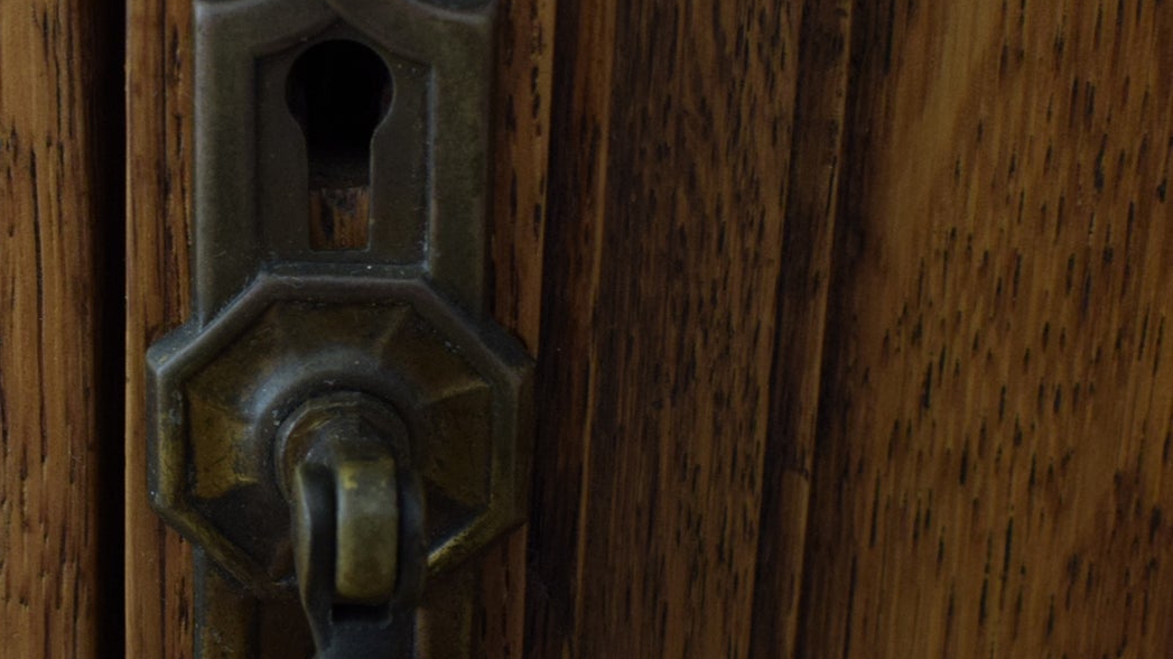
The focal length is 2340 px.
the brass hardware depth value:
21.3 cm.
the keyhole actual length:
1.9 cm.
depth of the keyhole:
21.8 cm.
